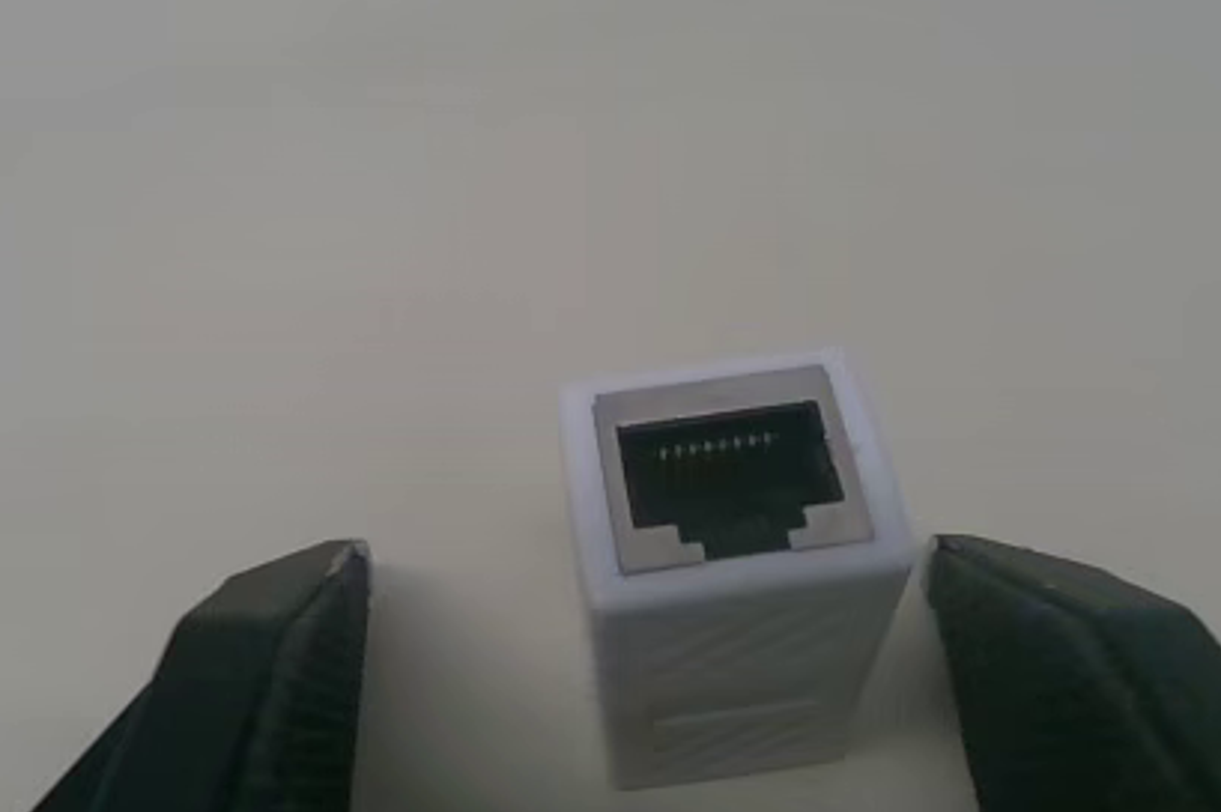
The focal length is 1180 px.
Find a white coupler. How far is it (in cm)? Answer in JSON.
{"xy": [738, 601], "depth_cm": 8.1}
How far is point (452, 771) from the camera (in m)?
0.099
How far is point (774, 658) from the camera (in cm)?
8.5
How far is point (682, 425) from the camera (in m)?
0.086
